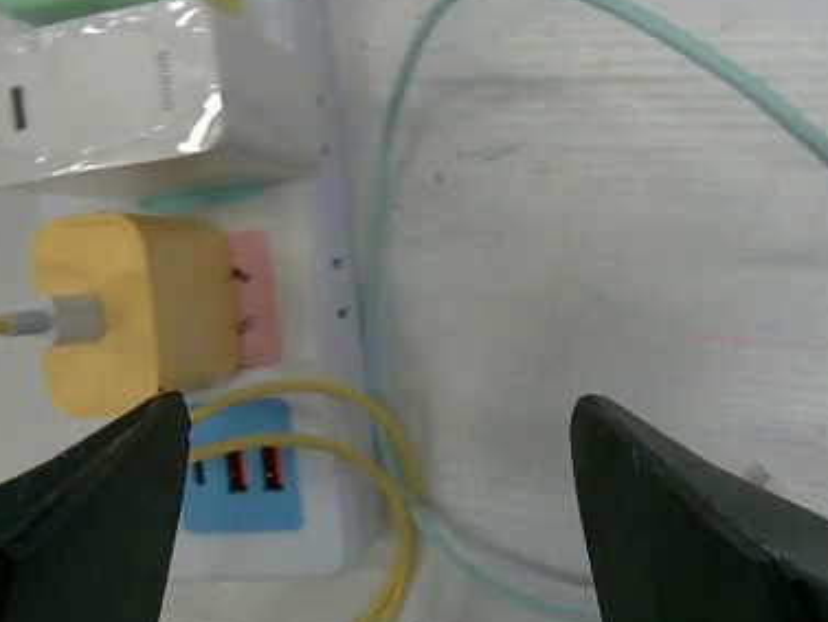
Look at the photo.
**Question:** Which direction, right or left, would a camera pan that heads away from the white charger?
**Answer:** Right.

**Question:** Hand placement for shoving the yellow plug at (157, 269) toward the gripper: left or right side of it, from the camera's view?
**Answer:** Left.

